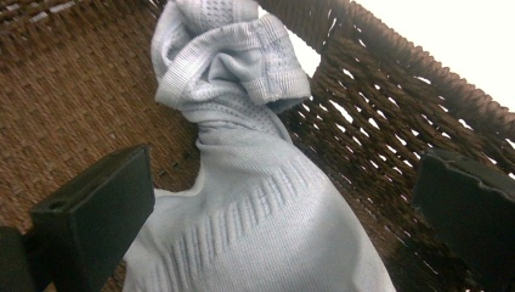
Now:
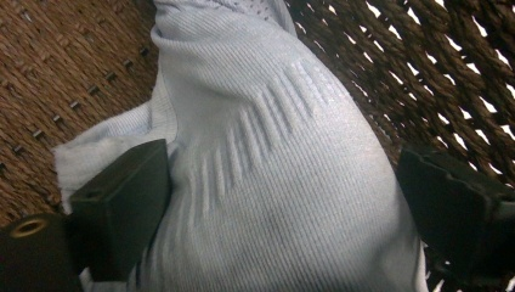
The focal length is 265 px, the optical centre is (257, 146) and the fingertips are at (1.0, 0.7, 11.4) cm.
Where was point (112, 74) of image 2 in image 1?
[163, 172]
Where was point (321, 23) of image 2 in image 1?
[310, 134]
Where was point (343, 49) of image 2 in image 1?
[327, 151]
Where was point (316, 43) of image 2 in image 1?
[309, 146]
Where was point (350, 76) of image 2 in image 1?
[336, 169]
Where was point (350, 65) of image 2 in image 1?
[334, 161]
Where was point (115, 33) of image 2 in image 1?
[168, 144]
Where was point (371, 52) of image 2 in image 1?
[345, 153]
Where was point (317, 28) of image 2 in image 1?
[308, 137]
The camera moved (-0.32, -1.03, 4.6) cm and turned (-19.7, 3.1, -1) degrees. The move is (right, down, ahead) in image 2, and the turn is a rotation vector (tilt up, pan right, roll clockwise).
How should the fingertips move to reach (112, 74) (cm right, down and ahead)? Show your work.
Match in image 1: (163, 172)
Lens distortion: small
Corrected for the turn = (163, 172) rotated by (19.7, -3.1, 1) degrees = (144, 77)
Disparity in x = 144 − 112 = 32 px
Pixels from centre = 144 − 257 = -113 px
Depth = (focal length × move right − pixels from centre × move ahead) / disparity = (265 × (-0.32) − (-113) × 4.6) / 32 = (-84.8 − (-519.8)) / 32 = 435 / 32 = 13.6 cm
Right of the camera = (x − centre x) × depth / focal length = (112 − 257) × 13.6 / 265 = -7.4 cm
Down from the camera = (y − centre y) × depth / focal length = (74 − 146) × 13.6 / 265 = -3.7 cm
Offset = (right, down, depth) − fingertips = (-7.4, -3.7, 13.6) − (1.0, 0.7, 11.4) = (-8.4, -4.4, 2.2) cm
Is that point where the fingertips would close? no
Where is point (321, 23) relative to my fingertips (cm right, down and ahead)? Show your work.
Match in image 1: (310, 134)
Lens distortion: small
Corrected for the turn = (310, 134) rotated by (19.7, -3.1, 1) degrees = (300, 39)
Disparity in x = 300 − 321 = -21 px
Pixels from centre = 300 − 257 = 43 px
Depth = (focal length × move right − pixels from centre × move ahead) / disparity = (265 × (-0.32) − 43 × 4.6) / (-21) = (-84.8 − 197.8) / (-21) = -282.6 / (-21) = 13.5 cm
Right of the camera = (x − centre x) × depth / focal length = (321 − 257) × 13.5 / 265 = 3.3 cm
Down from the camera = (y − centre y) × depth / focal length = (23 − 146) × 13.5 / 265 = -6.3 cm
Offset = (right, down, depth) − fingertips = (3.3, -6.3, 13.5) − (1.0, 0.7, 11.4) = (2.3, -7.0, 2.1) cm
Is that point where the fingertips would close? no
